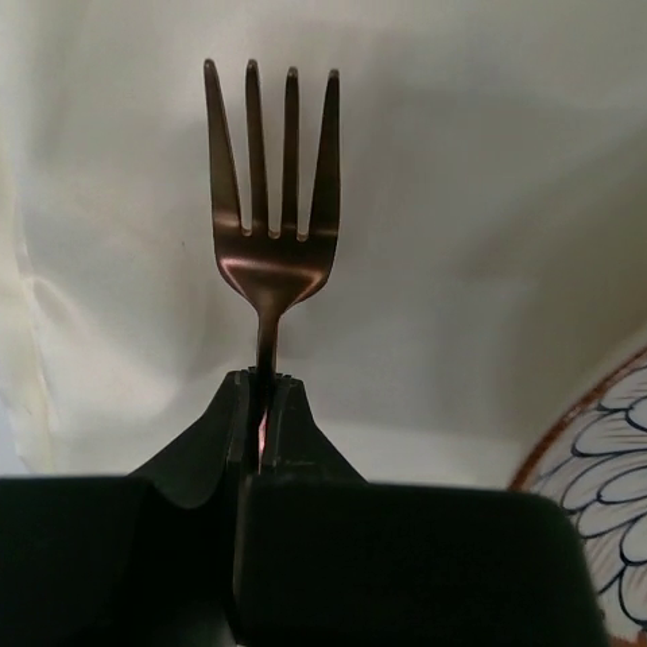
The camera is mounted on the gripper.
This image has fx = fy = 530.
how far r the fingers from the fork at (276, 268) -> About 4.6 centimeters from the fork at (276, 268).
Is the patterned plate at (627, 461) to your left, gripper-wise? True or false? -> false
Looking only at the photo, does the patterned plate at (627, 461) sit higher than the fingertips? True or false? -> False.
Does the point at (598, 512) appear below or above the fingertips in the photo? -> The point at (598, 512) appears below the fingertips in the photo.
